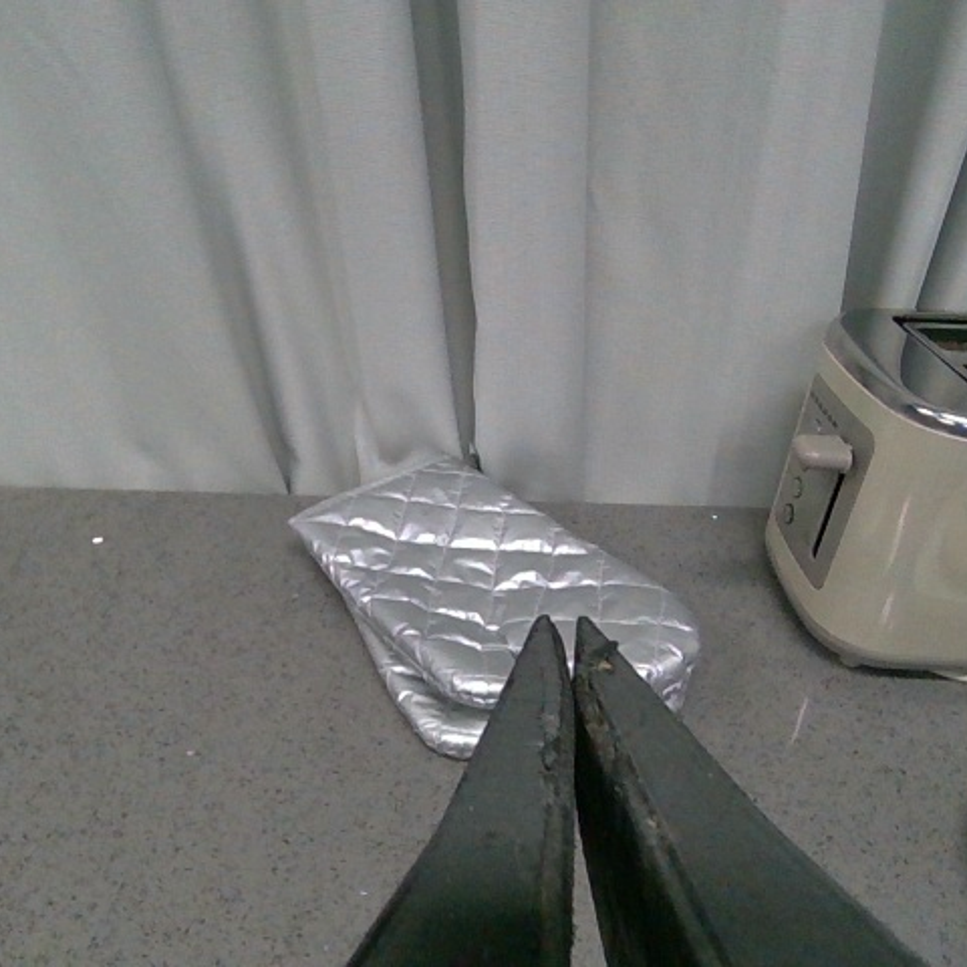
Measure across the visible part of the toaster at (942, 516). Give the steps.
Physical size ≈ 22.6 cm
Endpoints: (942, 315), (942, 673)
Apparent size = 673 - 315 = 358 px
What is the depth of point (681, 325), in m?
0.578
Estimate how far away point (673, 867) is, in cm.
6.2
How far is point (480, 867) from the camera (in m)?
0.061
